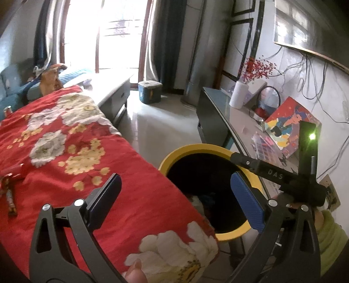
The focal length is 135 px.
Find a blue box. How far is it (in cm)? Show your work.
Pixel: (150, 91)
Opposite edges: (138, 92), (161, 92)
Size in the image = 161 - 138 = 23 px
Actual size ≈ 29.6 cm
Depth = focal length * actual size / size in the image = 135 * 29.6 / 23 = 173.7 cm
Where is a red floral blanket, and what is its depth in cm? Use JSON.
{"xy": [76, 152], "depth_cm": 21.0}
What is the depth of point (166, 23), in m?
1.23
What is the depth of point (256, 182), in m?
0.29
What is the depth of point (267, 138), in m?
0.58
